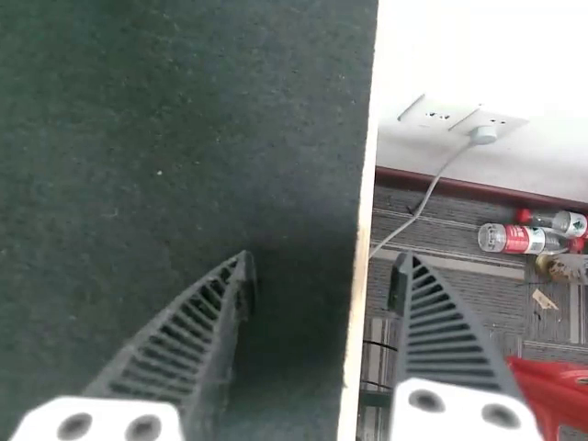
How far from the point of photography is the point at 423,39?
676 mm

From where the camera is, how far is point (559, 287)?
1312 millimetres

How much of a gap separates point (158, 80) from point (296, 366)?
11.2cm

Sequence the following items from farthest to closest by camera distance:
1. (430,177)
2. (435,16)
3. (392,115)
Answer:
(430,177) → (392,115) → (435,16)

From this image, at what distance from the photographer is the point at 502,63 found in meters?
0.71

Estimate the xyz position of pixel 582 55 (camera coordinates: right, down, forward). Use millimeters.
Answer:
(466, -252, 660)

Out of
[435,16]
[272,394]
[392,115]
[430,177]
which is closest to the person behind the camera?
[272,394]

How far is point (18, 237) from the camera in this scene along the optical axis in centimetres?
14.2

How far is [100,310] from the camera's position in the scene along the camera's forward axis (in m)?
0.14

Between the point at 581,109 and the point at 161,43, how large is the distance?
3.003 ft

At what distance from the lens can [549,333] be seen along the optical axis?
128.4 centimetres

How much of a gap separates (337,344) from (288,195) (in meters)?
0.06

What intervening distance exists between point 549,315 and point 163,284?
1.46 m

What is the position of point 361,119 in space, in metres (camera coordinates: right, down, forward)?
(0.027, -0.035, 0.156)

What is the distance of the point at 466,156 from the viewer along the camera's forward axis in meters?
1.10

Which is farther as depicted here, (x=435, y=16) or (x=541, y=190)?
(x=541, y=190)

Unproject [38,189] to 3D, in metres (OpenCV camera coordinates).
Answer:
(-0.086, -0.009, 0.145)

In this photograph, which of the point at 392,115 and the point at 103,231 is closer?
the point at 103,231

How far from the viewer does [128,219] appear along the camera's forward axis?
0.476 ft

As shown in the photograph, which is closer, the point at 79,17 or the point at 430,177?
the point at 79,17

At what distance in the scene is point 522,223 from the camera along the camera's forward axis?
1.31 m

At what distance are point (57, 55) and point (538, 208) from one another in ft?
4.79

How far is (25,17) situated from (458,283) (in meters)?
1.29
